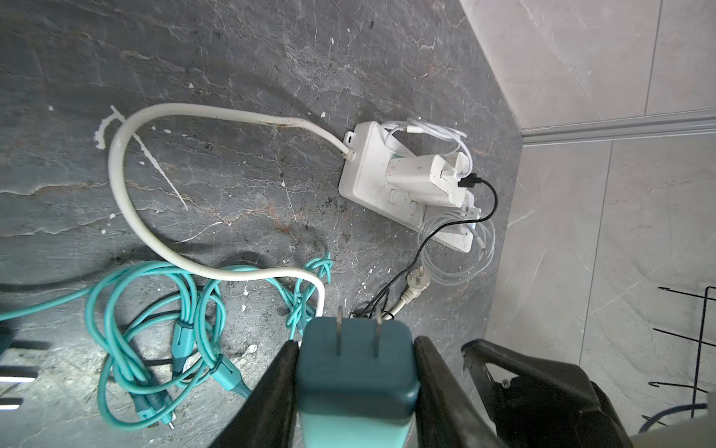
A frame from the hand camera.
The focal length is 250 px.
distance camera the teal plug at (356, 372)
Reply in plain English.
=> The teal plug at (356, 372) lies at roughly 7 cm from the camera.
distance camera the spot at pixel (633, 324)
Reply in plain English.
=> The spot at pixel (633, 324) lies at roughly 52 cm from the camera.
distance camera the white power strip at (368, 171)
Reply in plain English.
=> The white power strip at (368, 171) lies at roughly 26 cm from the camera.
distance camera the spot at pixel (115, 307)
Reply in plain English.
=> The spot at pixel (115, 307) lies at roughly 16 cm from the camera.
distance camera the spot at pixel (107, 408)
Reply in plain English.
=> The spot at pixel (107, 408) lies at roughly 16 cm from the camera.
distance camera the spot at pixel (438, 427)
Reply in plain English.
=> The spot at pixel (438, 427) lies at roughly 7 cm from the camera.
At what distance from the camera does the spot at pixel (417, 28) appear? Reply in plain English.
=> The spot at pixel (417, 28) sits 34 cm from the camera.
